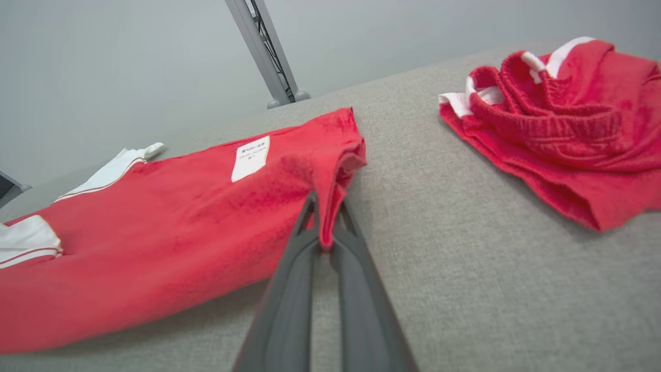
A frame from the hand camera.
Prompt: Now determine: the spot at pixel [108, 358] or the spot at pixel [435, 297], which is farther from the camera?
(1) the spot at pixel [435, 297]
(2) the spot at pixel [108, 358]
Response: (2)

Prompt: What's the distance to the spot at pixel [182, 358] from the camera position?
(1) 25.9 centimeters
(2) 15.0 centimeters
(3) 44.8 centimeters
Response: (2)

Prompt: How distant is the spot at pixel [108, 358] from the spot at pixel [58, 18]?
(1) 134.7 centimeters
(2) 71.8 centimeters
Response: (2)

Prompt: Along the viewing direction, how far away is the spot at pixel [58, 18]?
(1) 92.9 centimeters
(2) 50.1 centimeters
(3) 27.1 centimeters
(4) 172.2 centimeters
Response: (2)

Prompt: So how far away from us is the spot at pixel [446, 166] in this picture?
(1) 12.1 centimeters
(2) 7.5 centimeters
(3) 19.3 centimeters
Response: (3)

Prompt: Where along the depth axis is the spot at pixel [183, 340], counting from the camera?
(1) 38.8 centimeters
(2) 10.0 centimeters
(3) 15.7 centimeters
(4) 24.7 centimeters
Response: (3)

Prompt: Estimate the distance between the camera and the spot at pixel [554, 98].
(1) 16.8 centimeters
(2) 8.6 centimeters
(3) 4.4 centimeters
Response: (1)

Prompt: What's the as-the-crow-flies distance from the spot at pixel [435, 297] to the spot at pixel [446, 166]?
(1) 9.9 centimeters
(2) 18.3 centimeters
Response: (1)

